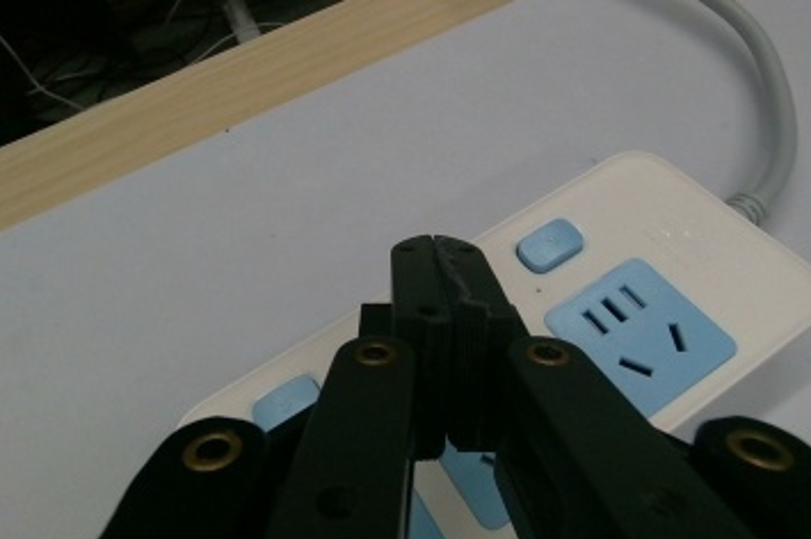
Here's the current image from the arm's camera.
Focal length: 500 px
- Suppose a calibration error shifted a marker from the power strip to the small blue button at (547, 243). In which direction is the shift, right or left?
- Left.
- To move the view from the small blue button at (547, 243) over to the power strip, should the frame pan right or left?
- Right.
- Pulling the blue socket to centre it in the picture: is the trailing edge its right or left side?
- Right.
